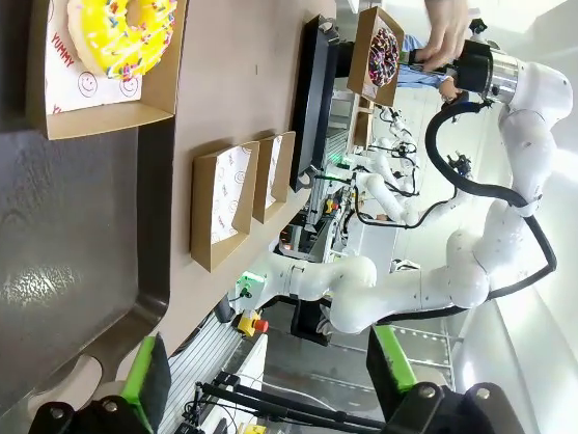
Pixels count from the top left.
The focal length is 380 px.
[request] I'm checking: pixel x=56, y=126 further than 8cm from the camera?
[reply] Yep
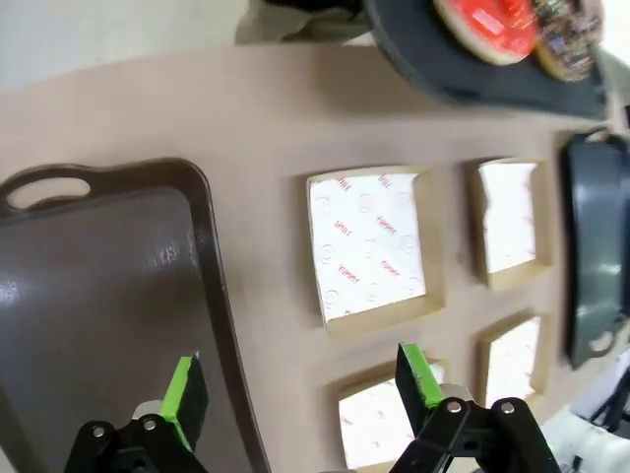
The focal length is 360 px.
[request] I'm checking: pixel x=551, y=379 further than 30cm from the camera?
[reply] Yep
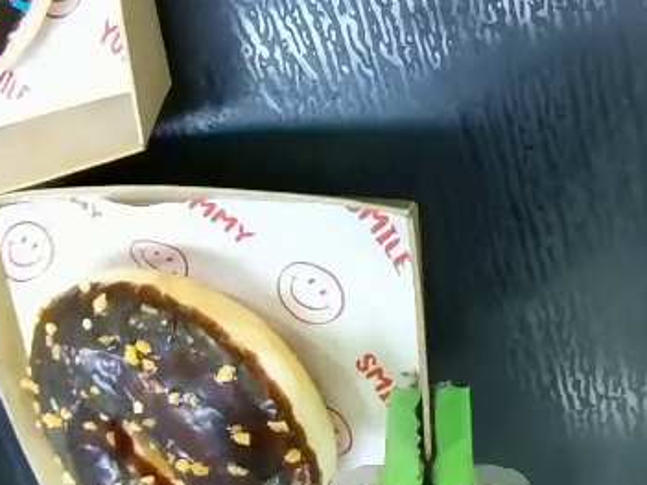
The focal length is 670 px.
[request] I'm checking: pixel x=369, y=120 further than 9cm from the camera?
[reply] Yep
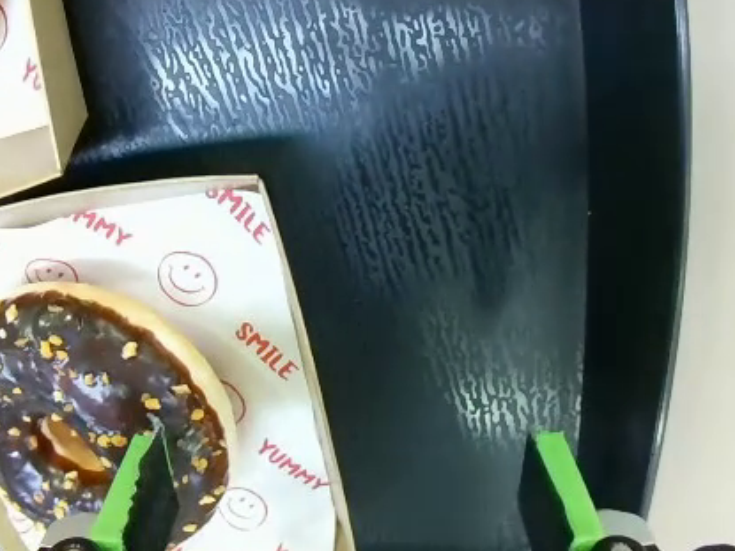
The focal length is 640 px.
[request] I'm checking: the chocolate donut at x=87, y=401 further than 20cm from the camera?
[reply] Nope
